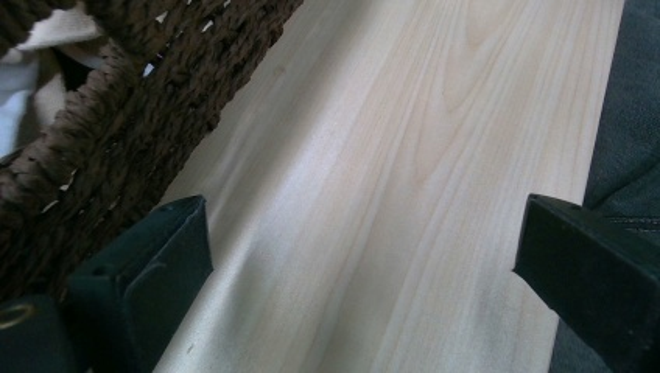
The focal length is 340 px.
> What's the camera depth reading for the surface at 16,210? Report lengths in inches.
2.9
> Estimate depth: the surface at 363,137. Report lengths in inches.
5.9
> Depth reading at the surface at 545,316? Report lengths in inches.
5.3
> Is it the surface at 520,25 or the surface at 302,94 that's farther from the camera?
surface at 520,25
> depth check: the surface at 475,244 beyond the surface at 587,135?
no
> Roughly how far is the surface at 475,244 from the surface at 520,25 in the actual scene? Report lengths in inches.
5.0
